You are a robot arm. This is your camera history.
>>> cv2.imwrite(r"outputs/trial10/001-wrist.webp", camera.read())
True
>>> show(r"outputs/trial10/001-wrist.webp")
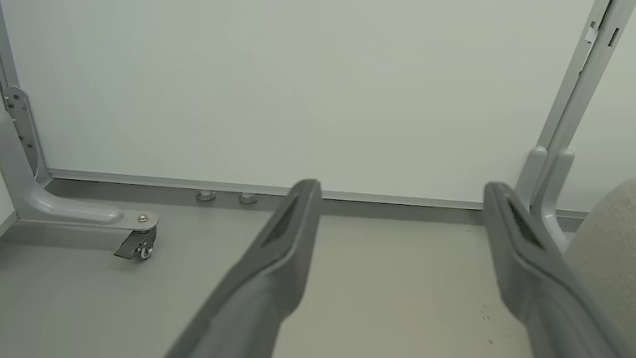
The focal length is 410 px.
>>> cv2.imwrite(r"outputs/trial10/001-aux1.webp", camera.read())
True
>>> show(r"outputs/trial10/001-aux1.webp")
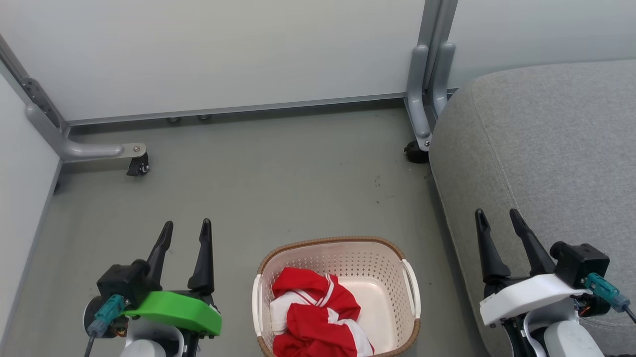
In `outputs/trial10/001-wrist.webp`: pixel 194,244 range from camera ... 34 inches.
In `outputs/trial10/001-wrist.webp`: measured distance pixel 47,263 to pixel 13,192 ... 5 inches.
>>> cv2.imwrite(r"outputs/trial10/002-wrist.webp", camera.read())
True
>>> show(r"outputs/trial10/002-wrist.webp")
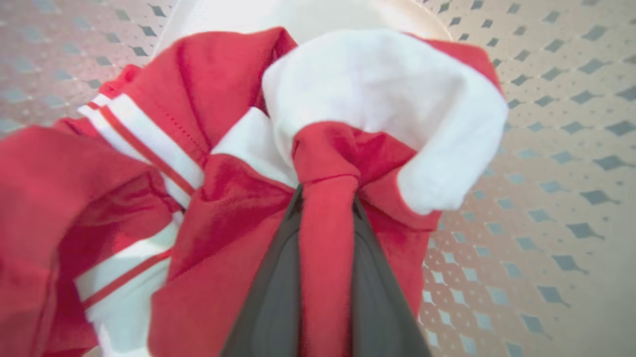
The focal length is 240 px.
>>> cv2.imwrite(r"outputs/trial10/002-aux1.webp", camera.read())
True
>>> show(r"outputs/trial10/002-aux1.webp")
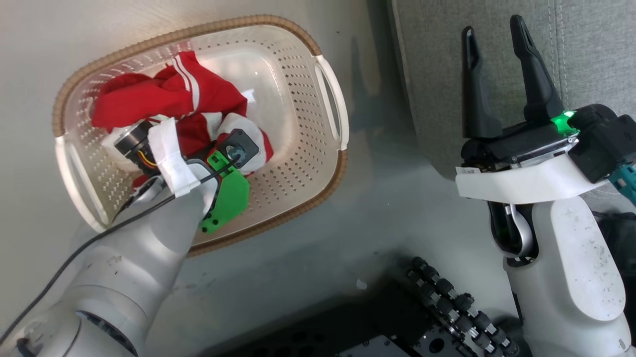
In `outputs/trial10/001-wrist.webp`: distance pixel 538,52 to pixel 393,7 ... 12 inches.
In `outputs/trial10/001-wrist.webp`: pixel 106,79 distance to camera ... 31 inches.
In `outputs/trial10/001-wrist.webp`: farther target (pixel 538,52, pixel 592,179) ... Pixel 592,179.
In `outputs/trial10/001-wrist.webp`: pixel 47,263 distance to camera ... 31 inches.
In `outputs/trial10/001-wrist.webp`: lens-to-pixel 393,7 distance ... 28 inches.
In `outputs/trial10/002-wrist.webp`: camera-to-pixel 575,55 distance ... 3 inches.
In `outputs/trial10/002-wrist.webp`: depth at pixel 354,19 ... 6 inches.
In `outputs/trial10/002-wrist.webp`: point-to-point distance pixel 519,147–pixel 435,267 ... 3 inches.
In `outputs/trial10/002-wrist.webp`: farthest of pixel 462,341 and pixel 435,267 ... Pixel 435,267.
